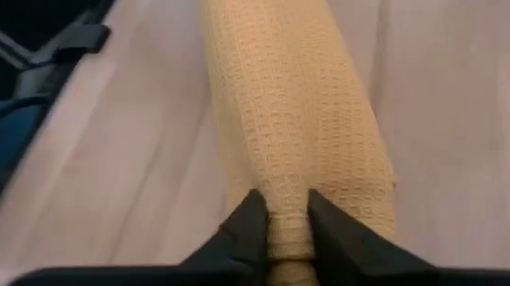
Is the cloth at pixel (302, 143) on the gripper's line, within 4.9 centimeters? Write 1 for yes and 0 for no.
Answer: 1
